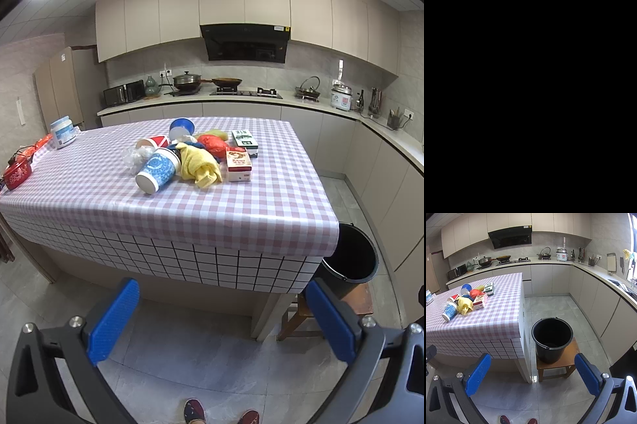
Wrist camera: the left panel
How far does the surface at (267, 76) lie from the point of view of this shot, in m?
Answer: around 1.909 metres
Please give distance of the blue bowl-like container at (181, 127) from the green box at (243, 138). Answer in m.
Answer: around 0.190 metres
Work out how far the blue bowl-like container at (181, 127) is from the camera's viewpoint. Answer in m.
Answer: around 0.562 metres
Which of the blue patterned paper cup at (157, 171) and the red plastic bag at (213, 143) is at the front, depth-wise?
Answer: the blue patterned paper cup
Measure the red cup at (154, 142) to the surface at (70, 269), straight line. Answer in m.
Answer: around 1.259 metres
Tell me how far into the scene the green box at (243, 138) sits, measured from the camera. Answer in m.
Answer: around 0.530 metres
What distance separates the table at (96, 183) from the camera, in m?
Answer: around 0.473 metres
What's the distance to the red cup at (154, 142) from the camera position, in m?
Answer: around 0.506 metres
